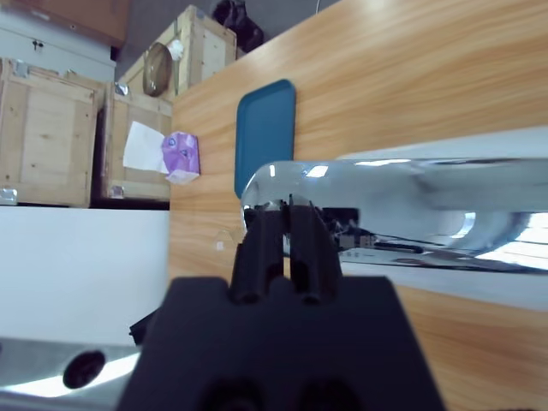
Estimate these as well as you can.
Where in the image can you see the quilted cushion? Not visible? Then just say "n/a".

n/a

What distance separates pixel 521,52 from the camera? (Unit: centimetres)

26.9 centimeters from the camera.

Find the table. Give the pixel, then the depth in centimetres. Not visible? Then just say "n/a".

410,60, 34.9 centimeters

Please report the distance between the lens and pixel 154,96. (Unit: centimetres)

That's 128.7 centimeters.

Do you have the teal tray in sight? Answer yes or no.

Yes

